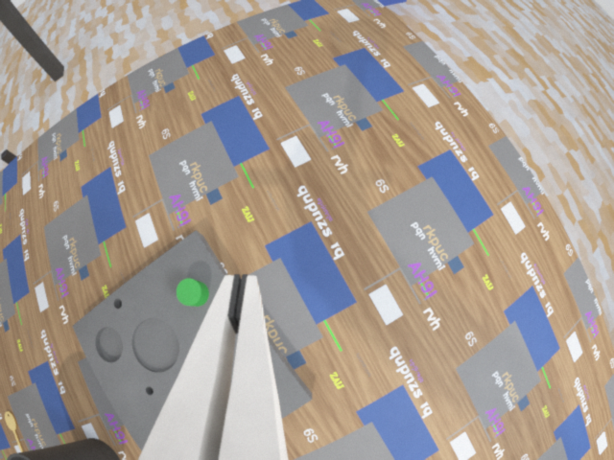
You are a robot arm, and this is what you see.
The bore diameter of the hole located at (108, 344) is 1.4 inches.
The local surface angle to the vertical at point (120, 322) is 90°.
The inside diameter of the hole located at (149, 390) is 0.3 inches.
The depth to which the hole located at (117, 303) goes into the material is 0.4 inches.
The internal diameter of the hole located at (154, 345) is 1.9 inches.
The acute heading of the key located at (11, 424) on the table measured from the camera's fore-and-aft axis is 9°.
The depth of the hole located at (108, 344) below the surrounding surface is 0.3 inches.
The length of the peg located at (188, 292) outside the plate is 0.8 inches.
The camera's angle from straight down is 15°.
